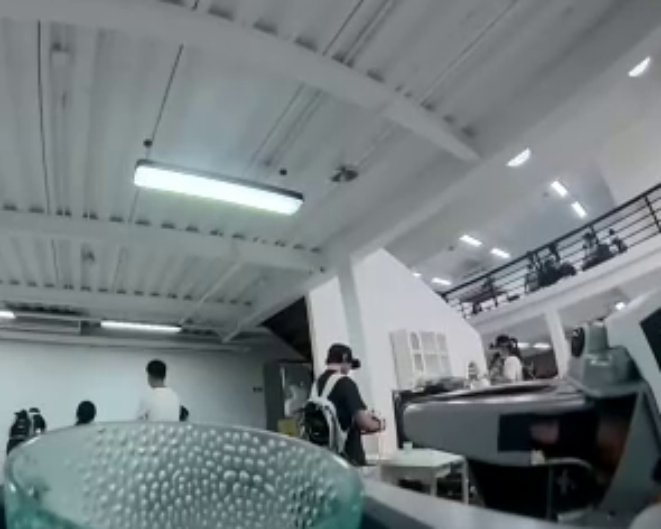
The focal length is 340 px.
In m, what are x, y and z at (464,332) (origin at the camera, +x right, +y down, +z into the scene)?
(2.422, 1.131, 6.312)

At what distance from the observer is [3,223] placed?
1.95m

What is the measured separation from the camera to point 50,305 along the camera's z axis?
3578 millimetres

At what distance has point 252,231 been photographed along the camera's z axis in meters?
3.43

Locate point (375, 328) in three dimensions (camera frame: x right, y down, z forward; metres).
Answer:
(0.460, 0.623, 3.532)

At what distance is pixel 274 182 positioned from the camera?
2.84 meters

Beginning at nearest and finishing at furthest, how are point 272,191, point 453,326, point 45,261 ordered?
point 272,191, point 45,261, point 453,326

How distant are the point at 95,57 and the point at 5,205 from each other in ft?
5.56

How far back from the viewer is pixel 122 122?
1845 mm

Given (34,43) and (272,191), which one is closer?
(34,43)

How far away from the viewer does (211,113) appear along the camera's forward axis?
205.3 centimetres

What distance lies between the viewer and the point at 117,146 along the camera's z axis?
2.00m

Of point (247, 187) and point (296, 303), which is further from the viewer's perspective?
point (296, 303)

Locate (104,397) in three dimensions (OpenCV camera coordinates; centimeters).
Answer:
(-319.0, 195.8, 390.0)

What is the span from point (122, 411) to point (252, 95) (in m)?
4.57

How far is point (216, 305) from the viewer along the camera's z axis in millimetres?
4894

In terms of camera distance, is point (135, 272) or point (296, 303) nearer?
point (135, 272)

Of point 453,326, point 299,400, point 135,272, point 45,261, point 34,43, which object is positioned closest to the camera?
point 34,43

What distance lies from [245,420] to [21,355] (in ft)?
12.13

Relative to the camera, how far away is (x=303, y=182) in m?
2.94

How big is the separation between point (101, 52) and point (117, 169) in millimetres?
950

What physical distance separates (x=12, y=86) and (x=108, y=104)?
1.976 feet

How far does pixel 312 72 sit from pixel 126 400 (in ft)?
15.75
